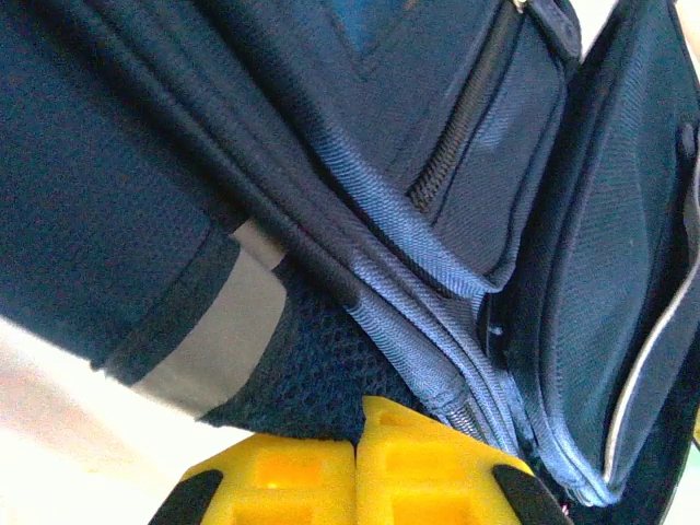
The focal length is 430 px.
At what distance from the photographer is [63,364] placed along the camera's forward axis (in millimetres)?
129

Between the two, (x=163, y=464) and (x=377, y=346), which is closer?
(x=377, y=346)

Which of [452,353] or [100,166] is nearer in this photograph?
[100,166]

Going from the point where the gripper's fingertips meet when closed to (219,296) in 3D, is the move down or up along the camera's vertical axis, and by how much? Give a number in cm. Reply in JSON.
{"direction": "up", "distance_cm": 2.9}

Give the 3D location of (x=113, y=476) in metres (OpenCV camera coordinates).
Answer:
(-0.077, 0.069, 0.137)

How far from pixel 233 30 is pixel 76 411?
12.1 cm

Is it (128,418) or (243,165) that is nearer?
(243,165)

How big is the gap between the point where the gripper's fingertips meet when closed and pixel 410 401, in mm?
17

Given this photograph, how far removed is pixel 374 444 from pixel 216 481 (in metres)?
0.03

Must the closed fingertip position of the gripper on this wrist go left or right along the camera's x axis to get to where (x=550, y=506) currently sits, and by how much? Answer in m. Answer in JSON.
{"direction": "right", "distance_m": 0.025}

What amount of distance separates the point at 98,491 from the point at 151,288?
4.41 inches

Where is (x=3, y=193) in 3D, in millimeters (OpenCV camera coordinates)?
(-45, -9, 55)

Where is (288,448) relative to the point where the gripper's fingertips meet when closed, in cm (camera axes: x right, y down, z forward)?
(-1.2, -0.4, -2.2)

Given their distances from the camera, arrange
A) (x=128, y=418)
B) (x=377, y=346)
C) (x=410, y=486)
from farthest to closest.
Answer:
(x=128, y=418)
(x=377, y=346)
(x=410, y=486)

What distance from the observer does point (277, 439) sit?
0.241 ft

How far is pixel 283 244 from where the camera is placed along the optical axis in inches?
3.32

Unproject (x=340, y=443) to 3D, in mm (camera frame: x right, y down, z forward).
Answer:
(-2, 30, 72)

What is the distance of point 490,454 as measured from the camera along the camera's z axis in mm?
68

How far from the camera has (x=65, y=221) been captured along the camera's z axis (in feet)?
0.19

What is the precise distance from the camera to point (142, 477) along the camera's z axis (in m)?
0.14

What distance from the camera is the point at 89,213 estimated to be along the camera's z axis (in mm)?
60

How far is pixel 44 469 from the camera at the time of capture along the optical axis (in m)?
0.13

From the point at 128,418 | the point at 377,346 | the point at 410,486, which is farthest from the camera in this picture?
the point at 128,418

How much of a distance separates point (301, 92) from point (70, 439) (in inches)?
4.89

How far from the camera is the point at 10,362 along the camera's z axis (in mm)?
121
